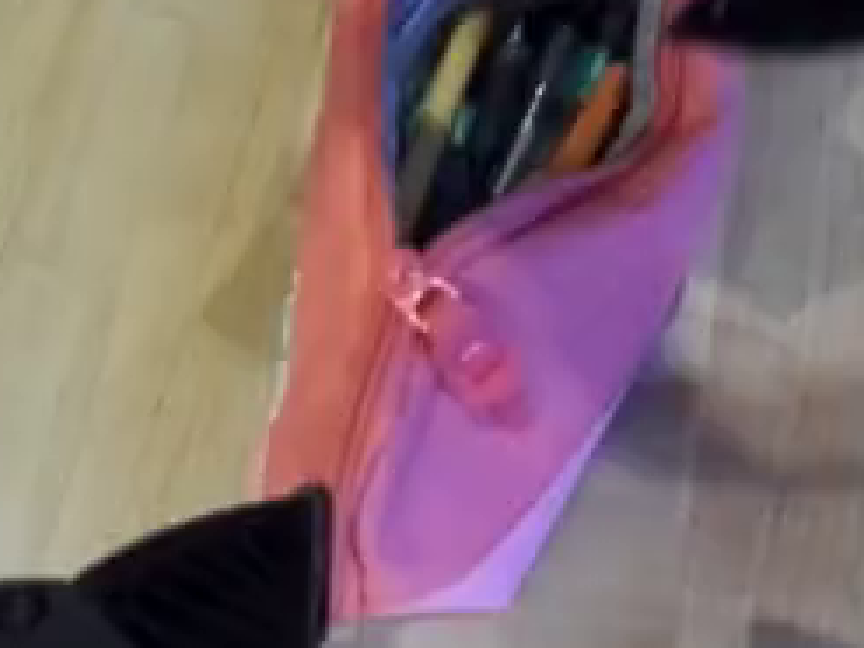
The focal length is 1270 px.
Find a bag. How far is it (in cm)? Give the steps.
Location: (473, 338)
Opposite edges: (309, 191), (692, 251)
Size in the image = √((692 - 309)² + (251 - 191)²) = 388 px
Actual size ≈ 10.0 cm
Depth = focal length × actual size / size in the image = 1270 × 10.0 / 388 = 32.7 cm
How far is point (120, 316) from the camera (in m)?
0.407
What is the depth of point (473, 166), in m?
0.369
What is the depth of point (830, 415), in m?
0.357
